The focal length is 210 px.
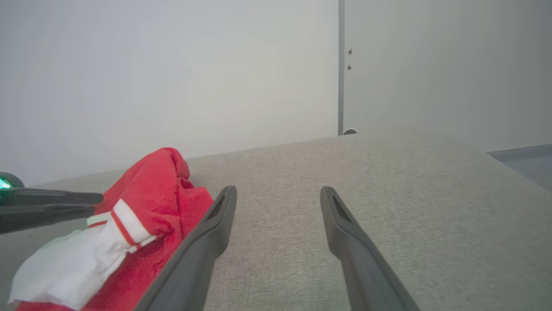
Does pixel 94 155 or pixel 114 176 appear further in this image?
pixel 94 155

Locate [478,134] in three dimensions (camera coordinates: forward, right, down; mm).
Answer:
(670, 657, -66)

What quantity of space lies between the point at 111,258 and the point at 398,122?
27.90 inches

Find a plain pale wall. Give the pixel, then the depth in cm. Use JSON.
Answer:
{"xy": [172, 65], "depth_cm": 50.0}

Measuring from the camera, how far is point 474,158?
11.44 inches

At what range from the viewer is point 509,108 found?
2.072 feet

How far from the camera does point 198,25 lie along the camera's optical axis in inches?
18.33

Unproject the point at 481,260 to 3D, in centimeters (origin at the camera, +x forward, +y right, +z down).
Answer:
(16.6, 16.7, 8.6)

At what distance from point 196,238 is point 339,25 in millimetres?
547

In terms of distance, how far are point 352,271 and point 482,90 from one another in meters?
0.823

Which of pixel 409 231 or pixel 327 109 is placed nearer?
pixel 409 231

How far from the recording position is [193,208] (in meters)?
0.193

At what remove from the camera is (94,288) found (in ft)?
0.435

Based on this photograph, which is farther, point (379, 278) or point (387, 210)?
point (387, 210)

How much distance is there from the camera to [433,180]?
0.846ft

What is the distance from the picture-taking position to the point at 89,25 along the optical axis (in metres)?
0.450

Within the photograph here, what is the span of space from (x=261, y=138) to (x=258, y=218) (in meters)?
0.383

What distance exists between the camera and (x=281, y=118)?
1.890 feet
